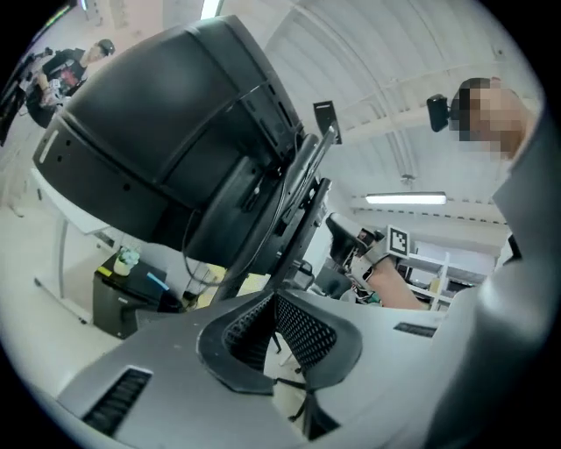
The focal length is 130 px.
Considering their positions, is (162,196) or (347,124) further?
(347,124)

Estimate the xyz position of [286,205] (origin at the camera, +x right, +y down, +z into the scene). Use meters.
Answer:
(0.021, -0.039, 0.346)

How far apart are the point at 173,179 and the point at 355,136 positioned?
6.713 feet

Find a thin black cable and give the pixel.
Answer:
[184, 255]

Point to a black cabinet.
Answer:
(118,302)

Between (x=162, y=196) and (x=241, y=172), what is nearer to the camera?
(x=162, y=196)

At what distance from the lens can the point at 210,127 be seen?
0.844 feet

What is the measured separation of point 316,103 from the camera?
52.2cm

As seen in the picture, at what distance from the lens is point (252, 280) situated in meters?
1.23

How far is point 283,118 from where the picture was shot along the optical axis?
1.025 ft

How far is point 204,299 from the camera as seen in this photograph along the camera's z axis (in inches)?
44.70

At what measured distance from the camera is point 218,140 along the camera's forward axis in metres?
0.28

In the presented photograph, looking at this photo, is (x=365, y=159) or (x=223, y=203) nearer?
(x=223, y=203)

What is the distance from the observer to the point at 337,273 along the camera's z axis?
2.12 metres

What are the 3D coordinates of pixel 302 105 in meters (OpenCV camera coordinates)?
(0.358, -1.664, 1.535)

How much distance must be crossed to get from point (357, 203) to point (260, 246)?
3.35 meters

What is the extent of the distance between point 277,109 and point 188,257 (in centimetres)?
44.6

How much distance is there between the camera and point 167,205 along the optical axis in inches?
9.10

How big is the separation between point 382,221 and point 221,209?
3413mm
